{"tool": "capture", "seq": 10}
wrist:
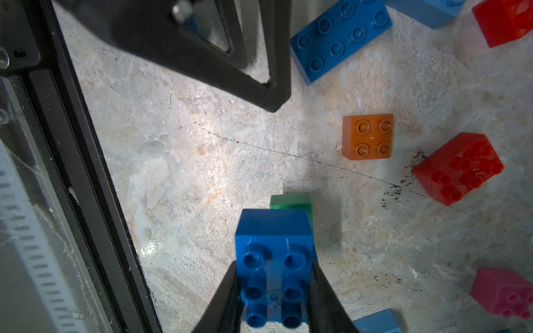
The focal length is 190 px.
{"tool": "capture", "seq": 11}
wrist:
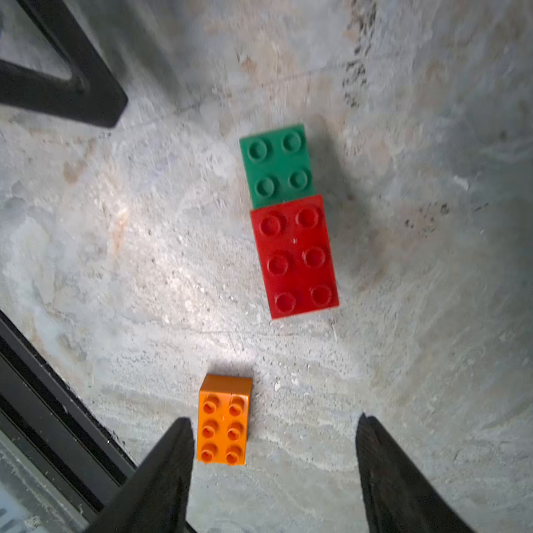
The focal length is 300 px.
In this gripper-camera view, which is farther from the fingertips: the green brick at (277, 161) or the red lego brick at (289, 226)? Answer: the green brick
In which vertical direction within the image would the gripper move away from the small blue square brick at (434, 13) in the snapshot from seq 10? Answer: down
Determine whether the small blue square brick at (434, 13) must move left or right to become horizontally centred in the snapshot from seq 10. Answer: left
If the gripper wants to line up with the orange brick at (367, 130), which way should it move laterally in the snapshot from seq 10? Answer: right
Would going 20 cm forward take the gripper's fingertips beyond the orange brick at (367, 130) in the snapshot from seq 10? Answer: yes
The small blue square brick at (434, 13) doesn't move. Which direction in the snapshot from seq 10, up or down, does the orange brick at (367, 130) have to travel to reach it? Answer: up
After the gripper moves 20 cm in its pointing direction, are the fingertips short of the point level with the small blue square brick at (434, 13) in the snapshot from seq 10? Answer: no
